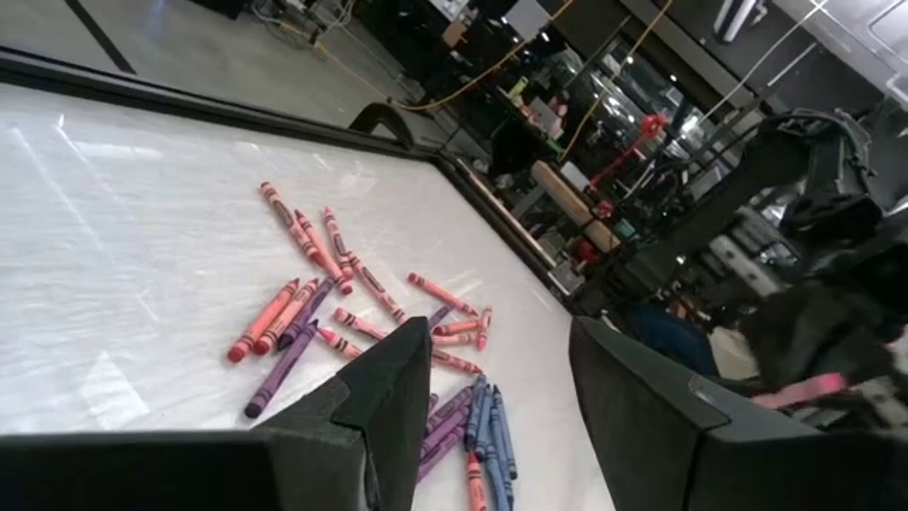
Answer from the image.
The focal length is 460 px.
Prompt: Determine how far the end effector tips are from the blue crayon at pixel (484,435).
A) 232 millimetres
B) 505 millimetres
Response: A

Prompt: Could you estimate how far the purple crayon at pixel (285,364) is from the fingertips of the gripper?
A) 106 millimetres
B) 187 millimetres
C) 332 millimetres
D) 587 millimetres
Response: B

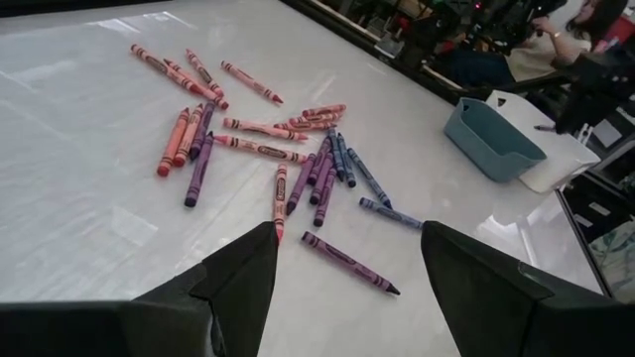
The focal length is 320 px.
Prompt: Determine how far the end effector tips are from the purple crayon at pixel (316,243).
A) 86 millimetres
B) 134 millimetres
C) 209 millimetres
D) 55 millimetres
Response: B

Prompt: Could you estimate how far the pink crayon at pixel (243,77) is from the fingertips of the gripper?
A) 77 millimetres
B) 153 millimetres
C) 38 millimetres
D) 306 millimetres
Response: D

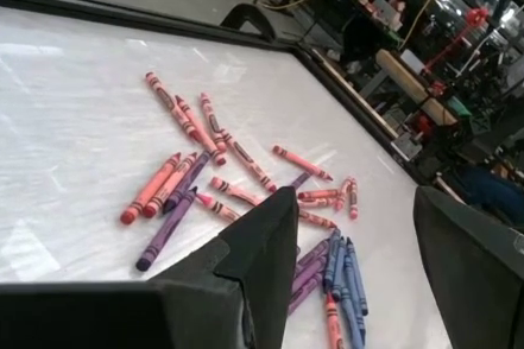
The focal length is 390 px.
Prompt: Determine how far the end effector tips are from the blue crayon at pixel (349,315).
A) 139 millimetres
B) 227 millimetres
C) 86 millimetres
D) 368 millimetres
Response: B

Prompt: Could you estimate how far the purple crayon at pixel (176,216) is from the fingertips of the gripper?
A) 197 millimetres
B) 132 millimetres
Response: A

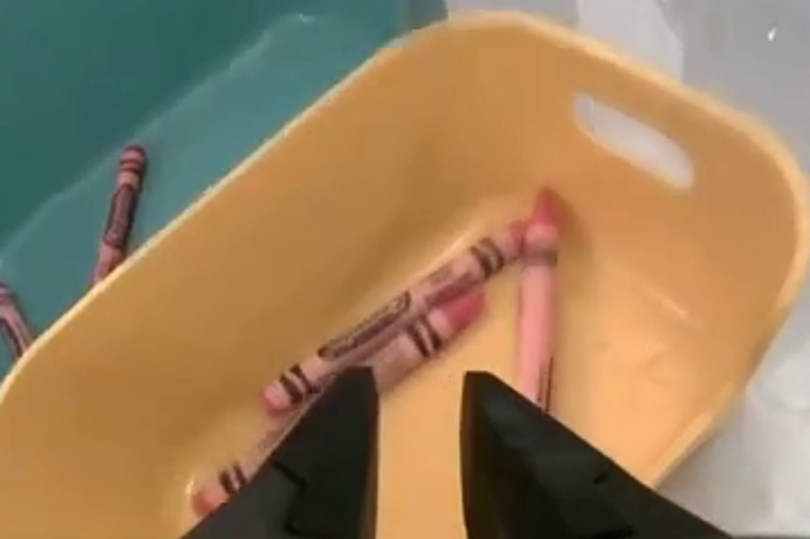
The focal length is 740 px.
Prompt: Determine how far the end effector tips are from the reddish crayon at pixel (544,230).
A) 63 millimetres
B) 90 millimetres
C) 44 millimetres
Response: B

Prompt: Could you estimate how far the yellow tray at pixel (417,160) is from the fingertips of the gripper?
A) 167 millimetres
B) 31 millimetres
C) 96 millimetres
D) 55 millimetres
Response: C

